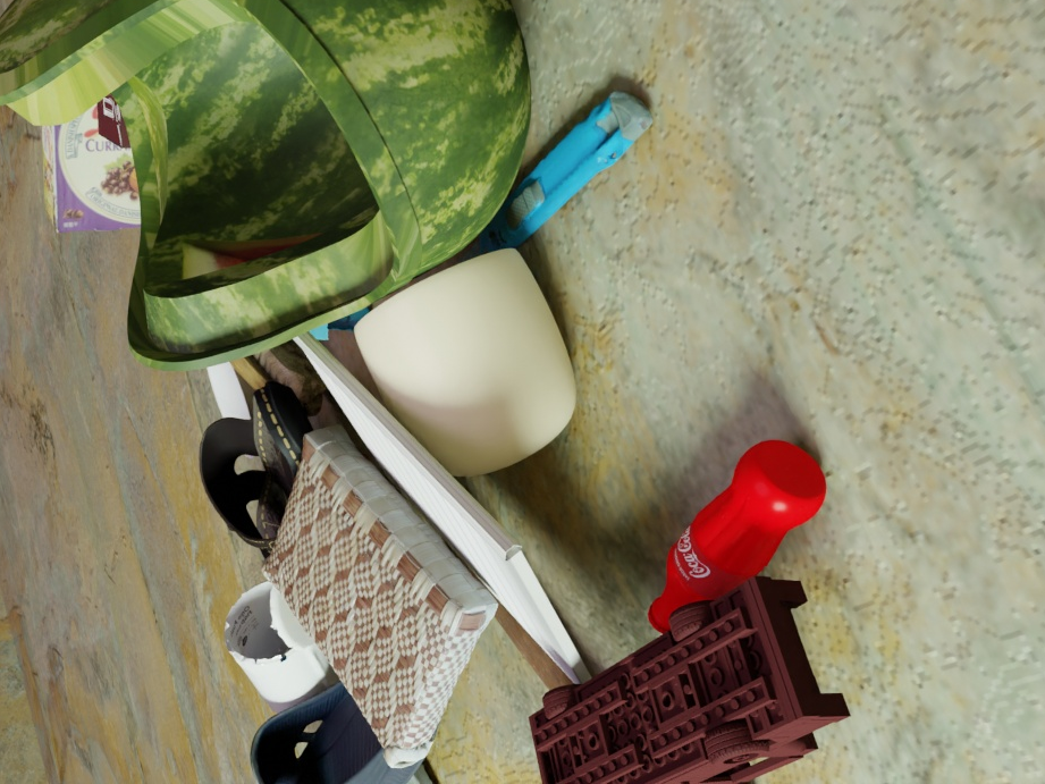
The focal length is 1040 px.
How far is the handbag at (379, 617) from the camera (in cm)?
63.9
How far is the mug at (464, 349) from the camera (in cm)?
55.2
